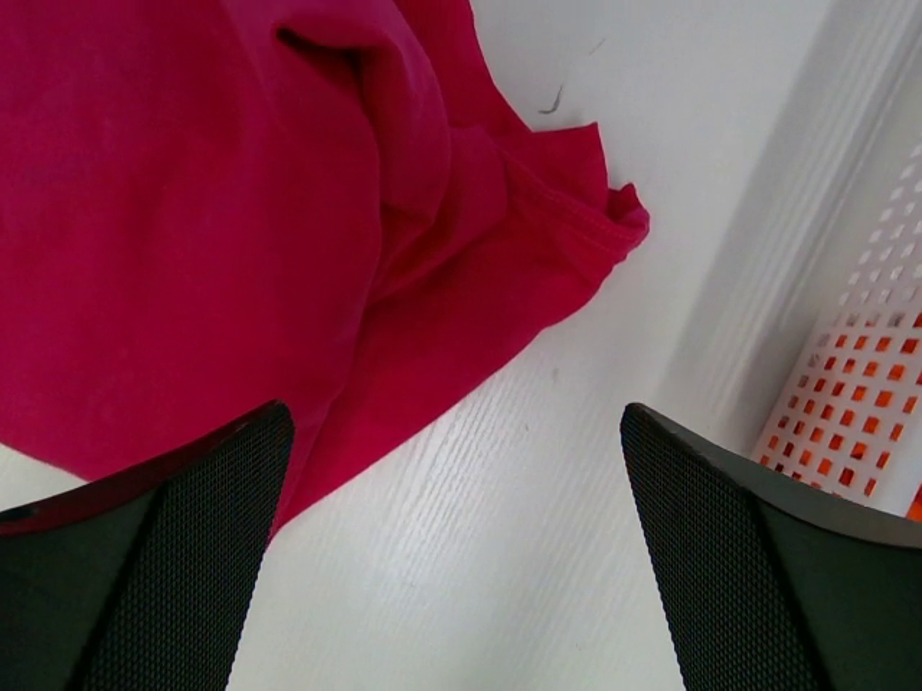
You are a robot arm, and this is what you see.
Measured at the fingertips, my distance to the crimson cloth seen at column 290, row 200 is 10 cm.
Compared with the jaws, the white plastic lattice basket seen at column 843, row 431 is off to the right.
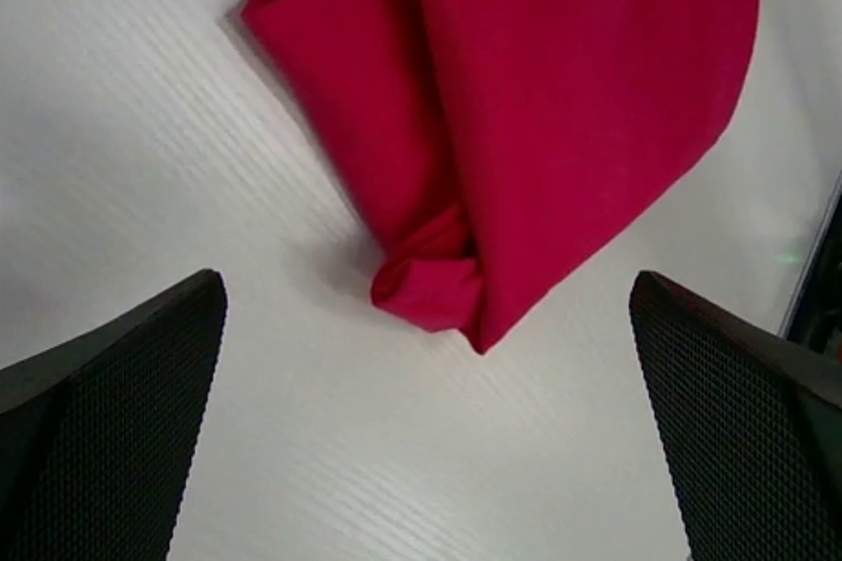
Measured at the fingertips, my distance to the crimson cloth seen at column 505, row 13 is 11 cm.
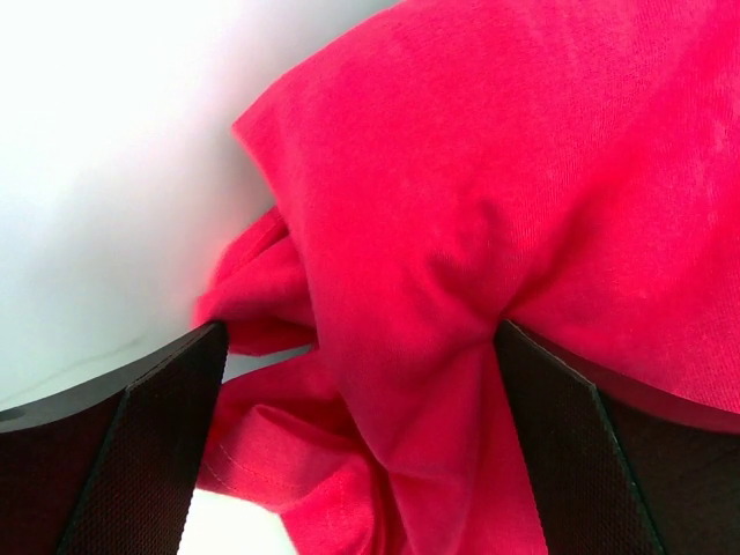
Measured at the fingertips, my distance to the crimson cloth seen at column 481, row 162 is 7 cm.
